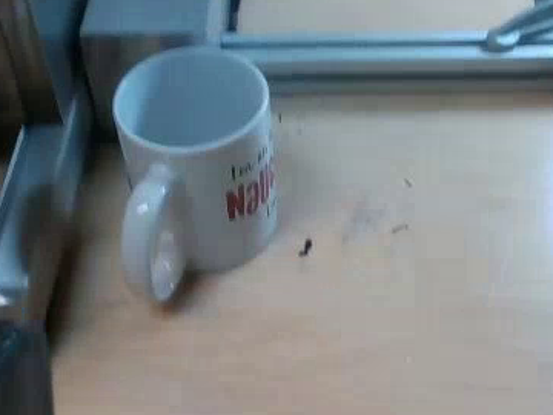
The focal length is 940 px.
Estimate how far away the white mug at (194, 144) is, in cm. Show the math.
Actual size ≈ 12.1 cm
Edge pixels: (189, 48), (201, 269)
Apparent size = √((201 - 189)² + (269 - 48)²) = 221 px
Depth = focal length × actual size / apparent size = 940 × 12.1 / 221 = 51.5 cm
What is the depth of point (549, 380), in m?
0.462
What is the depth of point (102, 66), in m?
0.558
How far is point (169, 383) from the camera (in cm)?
46.9
